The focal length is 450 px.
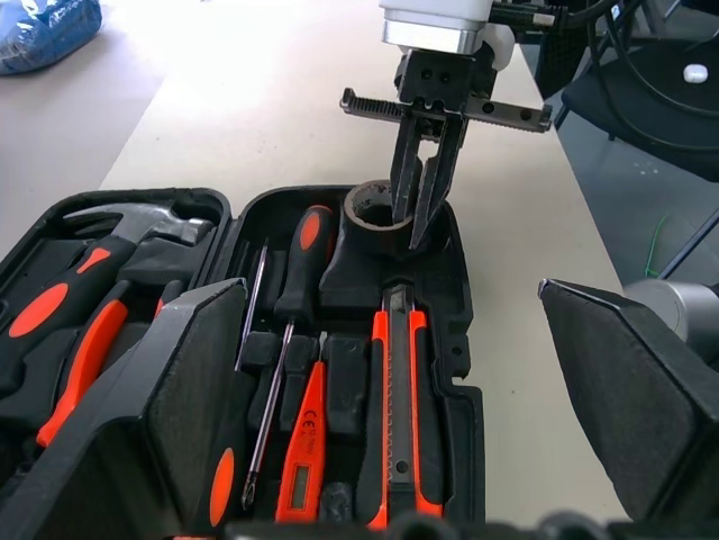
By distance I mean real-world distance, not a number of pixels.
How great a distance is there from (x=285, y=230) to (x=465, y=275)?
12.4 cm

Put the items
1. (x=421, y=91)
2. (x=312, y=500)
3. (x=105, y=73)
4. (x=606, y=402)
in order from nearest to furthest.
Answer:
(x=606, y=402) < (x=312, y=500) < (x=421, y=91) < (x=105, y=73)

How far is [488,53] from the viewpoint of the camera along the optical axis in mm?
219

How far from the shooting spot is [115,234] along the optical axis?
295 millimetres

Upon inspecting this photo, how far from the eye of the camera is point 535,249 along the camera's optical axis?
11.38 inches

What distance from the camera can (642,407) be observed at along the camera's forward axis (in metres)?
0.068

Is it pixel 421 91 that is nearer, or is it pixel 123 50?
pixel 421 91

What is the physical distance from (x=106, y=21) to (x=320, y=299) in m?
0.616

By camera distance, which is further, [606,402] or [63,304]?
[63,304]

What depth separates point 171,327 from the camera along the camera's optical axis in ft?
0.239

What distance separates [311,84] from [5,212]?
296 millimetres

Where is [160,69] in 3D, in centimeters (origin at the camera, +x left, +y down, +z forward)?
(23.1, -23.3, 50.6)

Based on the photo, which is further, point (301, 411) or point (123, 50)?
point (123, 50)

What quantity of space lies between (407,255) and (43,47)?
0.538 meters

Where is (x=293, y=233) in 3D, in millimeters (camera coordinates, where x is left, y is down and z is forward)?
(45, -25, 297)

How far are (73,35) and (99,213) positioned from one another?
397 mm

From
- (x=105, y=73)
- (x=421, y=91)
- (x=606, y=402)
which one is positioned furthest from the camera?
(x=105, y=73)

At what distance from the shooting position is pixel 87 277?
265 mm

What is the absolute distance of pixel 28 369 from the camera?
23.0 centimetres

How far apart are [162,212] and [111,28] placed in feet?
1.511

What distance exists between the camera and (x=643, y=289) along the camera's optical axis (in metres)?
0.367

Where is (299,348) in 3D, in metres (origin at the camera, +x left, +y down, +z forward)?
(0.032, 0.040, 0.229)

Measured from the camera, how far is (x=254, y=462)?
0.638 feet
